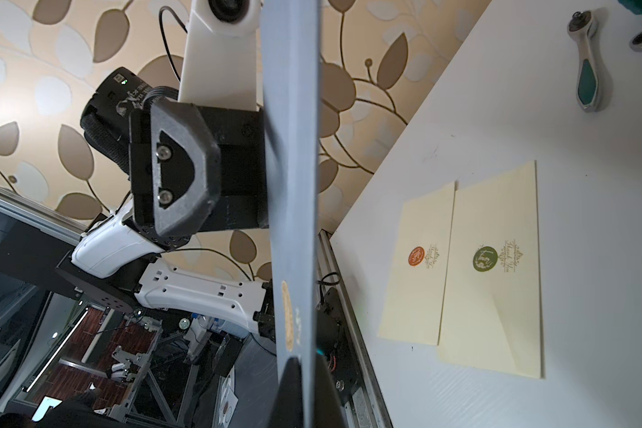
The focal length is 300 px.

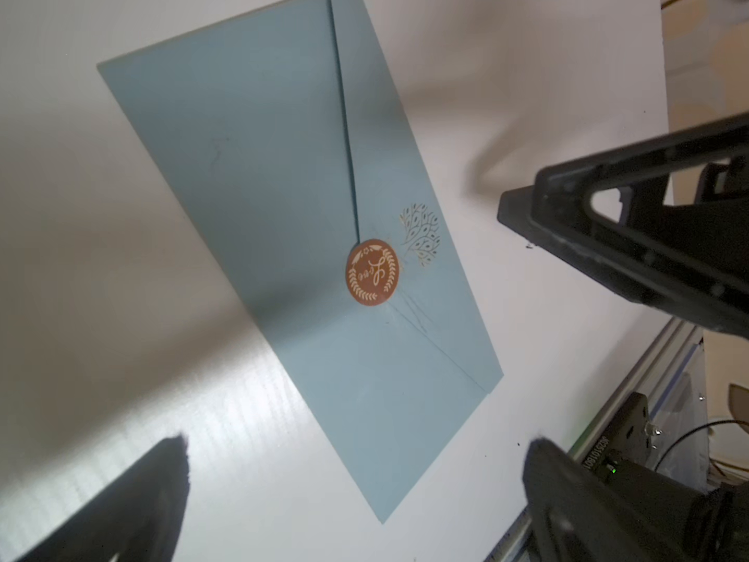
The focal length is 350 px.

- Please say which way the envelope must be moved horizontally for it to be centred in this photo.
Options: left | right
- right
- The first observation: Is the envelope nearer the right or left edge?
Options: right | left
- right
